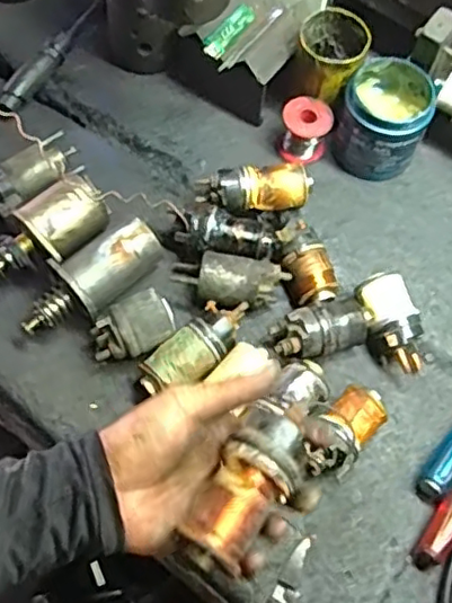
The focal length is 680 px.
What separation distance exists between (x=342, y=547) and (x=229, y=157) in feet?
1.40

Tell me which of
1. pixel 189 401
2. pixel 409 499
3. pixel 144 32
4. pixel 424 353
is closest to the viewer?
pixel 189 401

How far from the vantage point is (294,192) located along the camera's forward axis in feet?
2.33

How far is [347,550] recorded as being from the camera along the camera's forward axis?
23.41 inches

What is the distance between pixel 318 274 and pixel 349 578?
0.27 m

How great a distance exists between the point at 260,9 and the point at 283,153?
16.7 centimetres

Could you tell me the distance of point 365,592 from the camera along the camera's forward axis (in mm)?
583

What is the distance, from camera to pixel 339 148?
2.459ft

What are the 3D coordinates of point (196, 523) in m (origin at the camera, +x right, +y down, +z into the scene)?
(-0.017, 0.129, 0.408)

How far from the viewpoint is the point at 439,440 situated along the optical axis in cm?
64.4

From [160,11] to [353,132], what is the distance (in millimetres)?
235

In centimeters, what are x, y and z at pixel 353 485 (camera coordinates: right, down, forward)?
(11.4, 16.5, 62.5)

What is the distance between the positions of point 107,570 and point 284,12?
2.616 ft

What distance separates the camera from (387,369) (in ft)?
2.22

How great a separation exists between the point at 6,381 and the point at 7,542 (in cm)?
28.8

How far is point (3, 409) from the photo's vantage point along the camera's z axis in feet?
2.23

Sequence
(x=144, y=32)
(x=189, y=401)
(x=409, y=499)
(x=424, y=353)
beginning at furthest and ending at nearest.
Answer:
(x=144, y=32) > (x=424, y=353) > (x=409, y=499) > (x=189, y=401)

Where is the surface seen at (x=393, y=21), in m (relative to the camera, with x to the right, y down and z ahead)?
(0.330, -0.548, 1.312)

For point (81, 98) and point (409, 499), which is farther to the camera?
point (81, 98)

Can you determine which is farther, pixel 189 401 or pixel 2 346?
pixel 2 346

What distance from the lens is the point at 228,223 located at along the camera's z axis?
0.69 m

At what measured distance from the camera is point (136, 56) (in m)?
0.80
